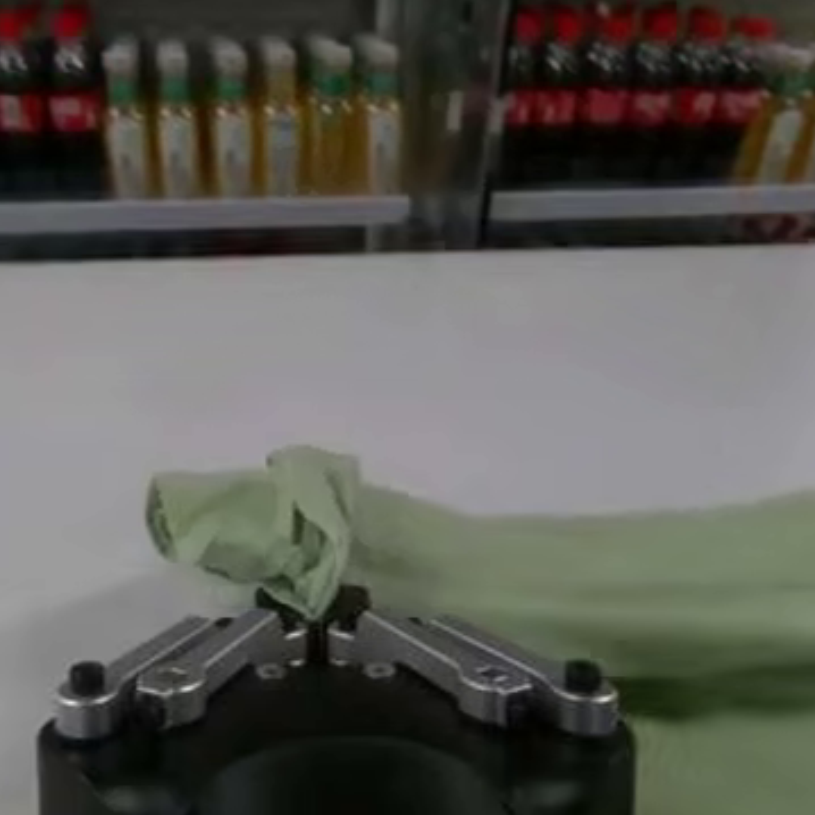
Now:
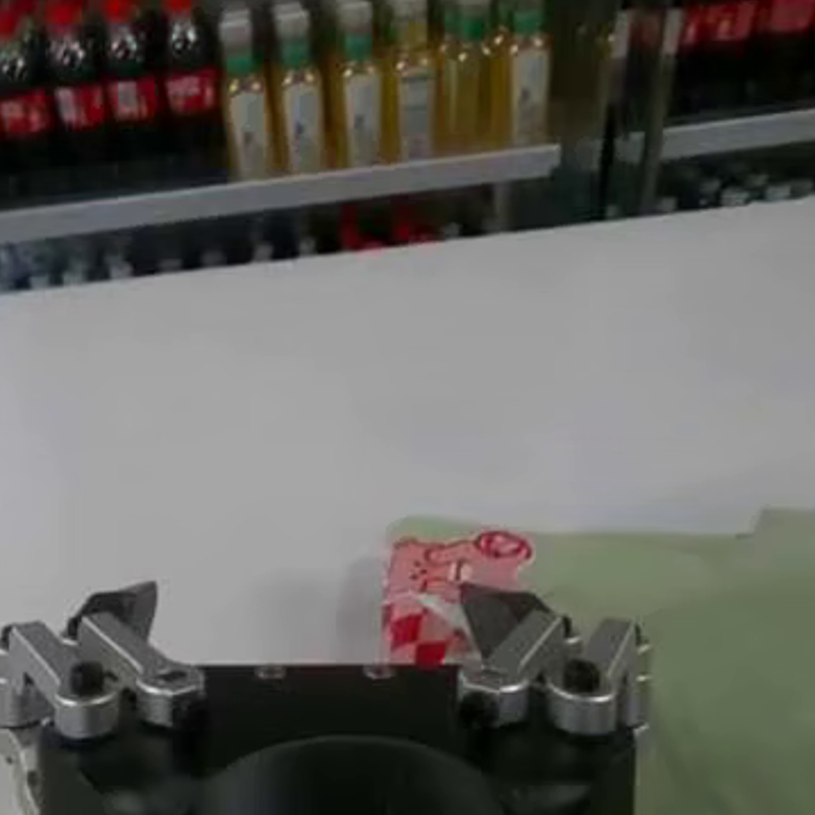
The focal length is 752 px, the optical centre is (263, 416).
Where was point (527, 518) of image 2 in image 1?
[247, 467]
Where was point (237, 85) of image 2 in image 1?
[118, 111]
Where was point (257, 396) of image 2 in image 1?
[56, 366]
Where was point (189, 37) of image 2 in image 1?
[76, 63]
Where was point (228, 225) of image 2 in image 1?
[109, 244]
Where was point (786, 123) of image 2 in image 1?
[602, 200]
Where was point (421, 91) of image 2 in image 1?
[288, 136]
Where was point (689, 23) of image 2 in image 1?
[520, 106]
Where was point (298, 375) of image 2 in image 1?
[97, 353]
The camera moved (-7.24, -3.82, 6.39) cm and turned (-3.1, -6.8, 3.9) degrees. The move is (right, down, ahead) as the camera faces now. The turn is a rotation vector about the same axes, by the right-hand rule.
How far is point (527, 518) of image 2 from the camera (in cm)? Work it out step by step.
In image 1: (247, 467)
Lens distortion: small
Corrected for the turn = (247, 467) rotated by (3.1, 6.8, -3.9) degrees = (339, 424)
Parallax in x = 339 − 527 = -188 px
Pixels from centre = 339 − 263 = 76 px
Depth = (focal length × move right − pixels from centre × move ahead) ÷ parallax = (752 × (-7.24) − 76 × 6.39) ÷ (-188) = (-5444.48 − 485.64) ÷ (-188) = -5930.12 ÷ (-188) = 31.5 cm
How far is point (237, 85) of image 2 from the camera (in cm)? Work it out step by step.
In image 1: (118, 111)
Lens distortion: small
Corrected for the turn = (118, 111) rotated by (3.1, 6.8, -3.9) degrees = (185, 76)
Parallax in x = 185 − 237 = -52 px
Pixels from centre = 185 − 263 = -78 px
Depth = (focal length × move right − pixels from centre × move ahead) ÷ parallax = (752 × (-7.24) − (-78) × 6.39) ÷ (-52) = (-5444.48 − (-498.42)) ÷ (-52) = -4946.06 ÷ (-52) = 95.1 cm
